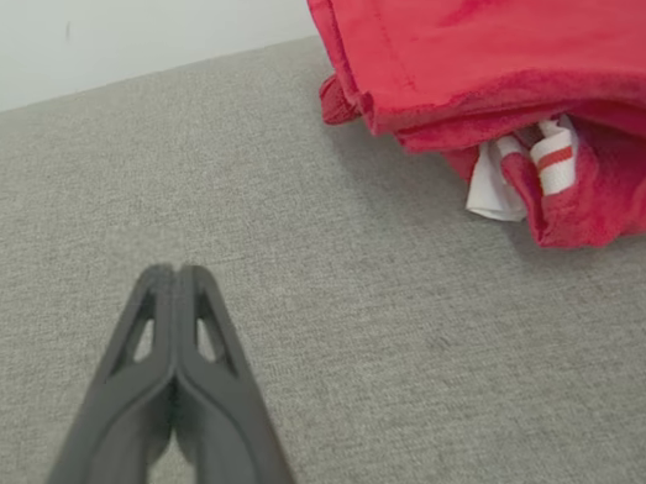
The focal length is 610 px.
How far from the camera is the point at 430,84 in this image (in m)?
0.202

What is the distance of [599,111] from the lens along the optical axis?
0.209 m

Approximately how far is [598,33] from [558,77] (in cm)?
3.5

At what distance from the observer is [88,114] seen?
13.97 inches

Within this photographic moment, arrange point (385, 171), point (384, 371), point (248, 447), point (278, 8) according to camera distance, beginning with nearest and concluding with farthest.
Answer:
point (248, 447), point (384, 371), point (385, 171), point (278, 8)

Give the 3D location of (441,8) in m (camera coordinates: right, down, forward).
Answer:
(0.044, -0.088, 0.239)

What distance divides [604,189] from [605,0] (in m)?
0.069

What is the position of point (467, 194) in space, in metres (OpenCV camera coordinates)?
(0.055, -0.019, 0.255)

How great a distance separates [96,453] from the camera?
0.211 feet

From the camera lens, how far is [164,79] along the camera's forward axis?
15.17 inches

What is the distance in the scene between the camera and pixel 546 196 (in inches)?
8.20

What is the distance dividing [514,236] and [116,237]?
0.500ft

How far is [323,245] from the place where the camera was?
23.8 cm

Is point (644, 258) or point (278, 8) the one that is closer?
point (644, 258)

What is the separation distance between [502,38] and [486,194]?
54 mm

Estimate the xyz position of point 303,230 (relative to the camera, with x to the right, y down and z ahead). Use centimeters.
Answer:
(-0.8, -0.5, 24.5)

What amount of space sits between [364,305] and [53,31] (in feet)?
1.563

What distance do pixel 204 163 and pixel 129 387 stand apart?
0.729 feet

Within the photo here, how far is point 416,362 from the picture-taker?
0.662ft

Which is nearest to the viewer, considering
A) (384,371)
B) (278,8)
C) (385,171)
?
(384,371)

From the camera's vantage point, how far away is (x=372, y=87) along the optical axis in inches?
8.04

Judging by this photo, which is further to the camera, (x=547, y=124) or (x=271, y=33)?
(x=271, y=33)

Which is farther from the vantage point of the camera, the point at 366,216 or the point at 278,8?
the point at 278,8
